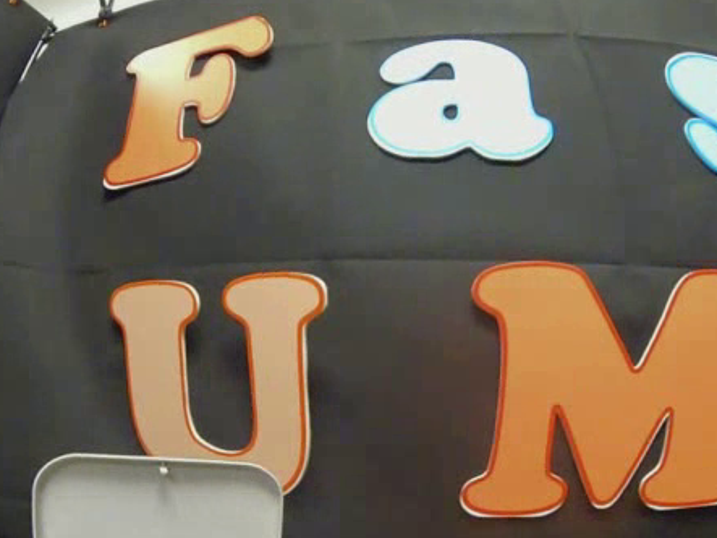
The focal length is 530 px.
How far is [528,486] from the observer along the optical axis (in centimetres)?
49.9

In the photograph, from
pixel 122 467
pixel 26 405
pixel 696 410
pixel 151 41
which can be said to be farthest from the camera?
pixel 151 41

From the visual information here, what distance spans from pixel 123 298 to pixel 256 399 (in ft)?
0.84

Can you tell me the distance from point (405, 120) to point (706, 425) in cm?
56.0

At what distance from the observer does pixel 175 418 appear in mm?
607

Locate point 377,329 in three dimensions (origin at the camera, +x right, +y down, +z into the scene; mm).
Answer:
(22, 77, 581)

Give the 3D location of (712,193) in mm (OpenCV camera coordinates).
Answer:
(454, -126, 548)

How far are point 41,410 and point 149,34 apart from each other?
2.539 ft

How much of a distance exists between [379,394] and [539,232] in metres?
0.28

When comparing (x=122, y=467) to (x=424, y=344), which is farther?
(x=424, y=344)

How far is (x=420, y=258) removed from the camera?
1.955ft

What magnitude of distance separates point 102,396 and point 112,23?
0.83 m

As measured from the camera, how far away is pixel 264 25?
77.3 centimetres

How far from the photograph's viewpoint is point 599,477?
485 millimetres

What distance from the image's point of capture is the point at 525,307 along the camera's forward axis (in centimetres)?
53.9

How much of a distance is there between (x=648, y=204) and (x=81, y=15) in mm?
1195

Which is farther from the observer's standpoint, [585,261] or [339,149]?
[339,149]

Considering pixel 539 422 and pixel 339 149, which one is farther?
pixel 339 149

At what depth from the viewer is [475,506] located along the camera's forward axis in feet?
1.66

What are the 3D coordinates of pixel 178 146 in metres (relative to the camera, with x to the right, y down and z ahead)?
(-0.264, -0.216, 0.730)

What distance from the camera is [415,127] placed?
2.135 feet

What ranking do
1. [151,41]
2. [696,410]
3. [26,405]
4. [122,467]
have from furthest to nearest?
[151,41], [26,405], [696,410], [122,467]

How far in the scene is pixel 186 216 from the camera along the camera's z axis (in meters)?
0.69
